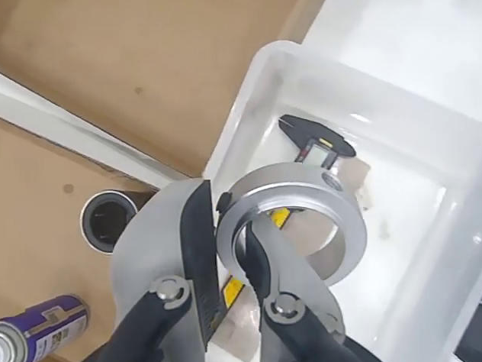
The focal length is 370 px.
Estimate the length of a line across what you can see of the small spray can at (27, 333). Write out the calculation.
True size ≈ 4.0 cm
Endpoints: (20, 314), (38, 361)
Apparent size = sqrt((38 - 20)^2 + (361 - 314)^2) = 50 px
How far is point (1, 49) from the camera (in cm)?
37.1
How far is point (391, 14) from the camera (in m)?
0.320
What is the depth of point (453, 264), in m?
0.316
